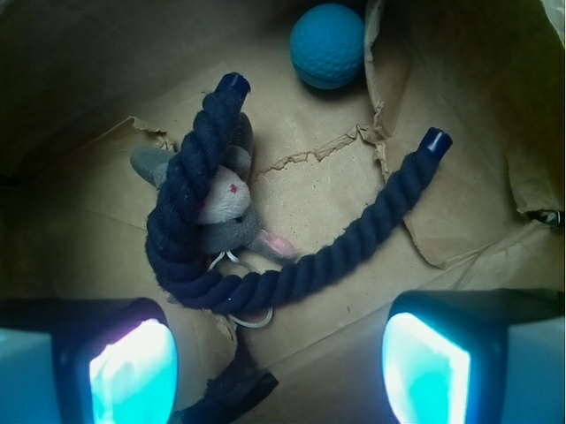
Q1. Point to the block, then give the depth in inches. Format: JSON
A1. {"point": null, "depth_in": null}

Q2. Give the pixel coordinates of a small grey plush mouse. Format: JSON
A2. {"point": [221, 208]}

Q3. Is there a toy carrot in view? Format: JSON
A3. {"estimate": false}

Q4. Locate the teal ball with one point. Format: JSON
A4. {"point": [327, 43]}

